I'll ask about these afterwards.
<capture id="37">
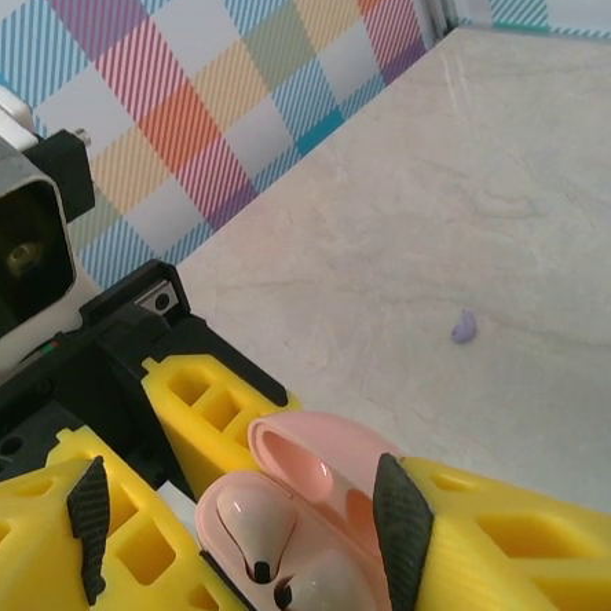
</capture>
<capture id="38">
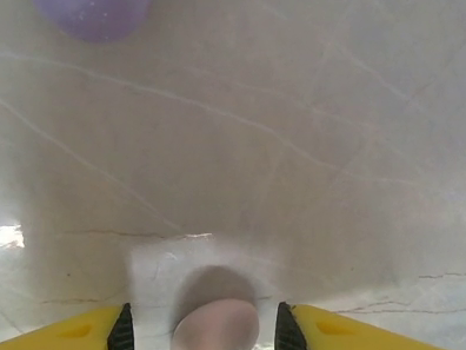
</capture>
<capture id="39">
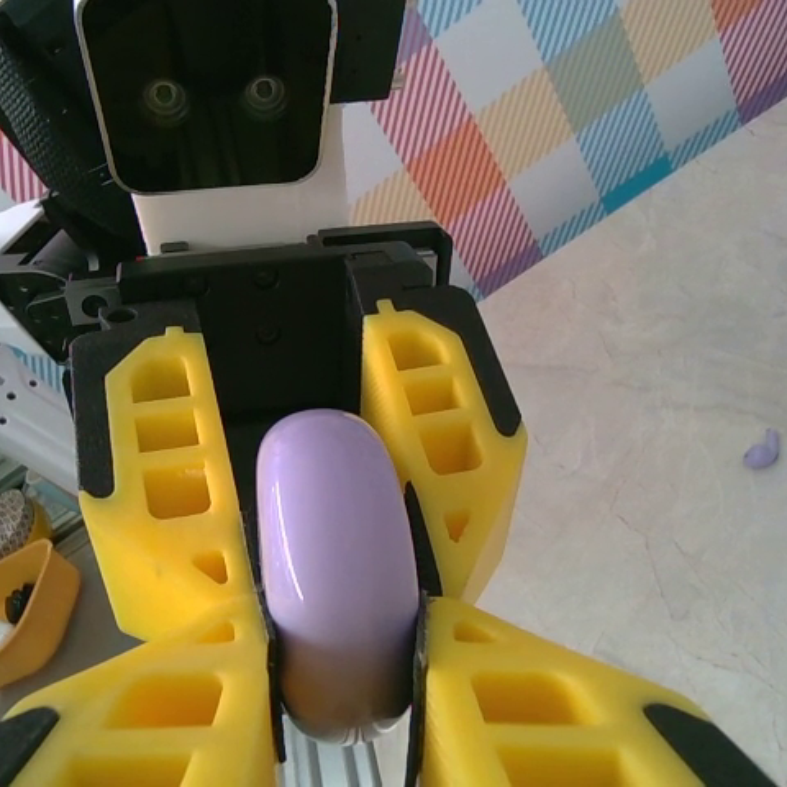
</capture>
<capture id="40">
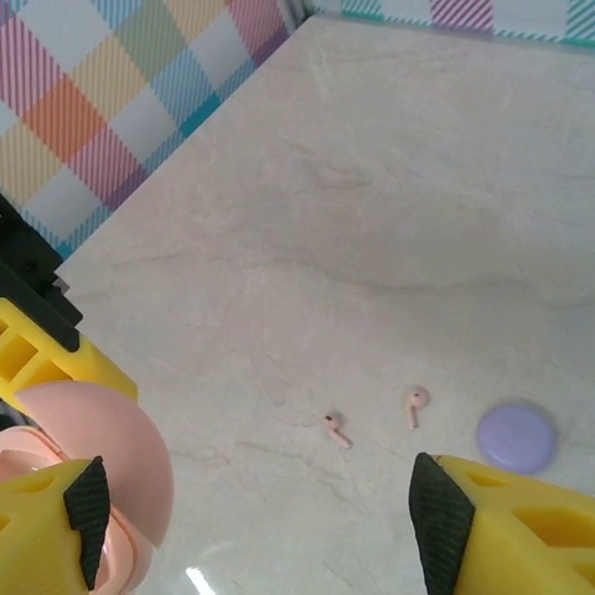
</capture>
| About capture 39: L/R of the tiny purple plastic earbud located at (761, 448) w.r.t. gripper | Right. |
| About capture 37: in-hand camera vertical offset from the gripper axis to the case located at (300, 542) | 0.022m down. |
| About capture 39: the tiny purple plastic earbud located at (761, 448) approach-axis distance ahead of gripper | 0.299m. |
